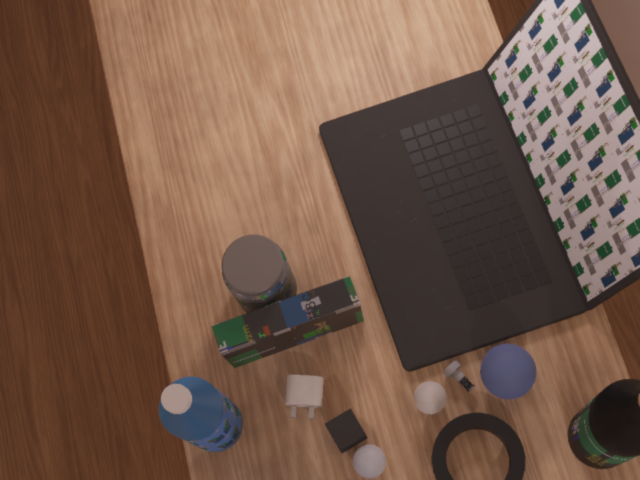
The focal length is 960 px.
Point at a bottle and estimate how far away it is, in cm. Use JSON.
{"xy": [200, 414], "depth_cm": 103.2}
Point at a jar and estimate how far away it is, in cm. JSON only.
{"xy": [257, 272], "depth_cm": 113.2}
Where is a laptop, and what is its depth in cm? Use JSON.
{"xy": [498, 189], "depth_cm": 125.1}
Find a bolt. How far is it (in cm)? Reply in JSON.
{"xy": [458, 375], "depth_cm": 117.5}
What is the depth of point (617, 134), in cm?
108.8
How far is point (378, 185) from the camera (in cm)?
126.9
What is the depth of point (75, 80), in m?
2.089
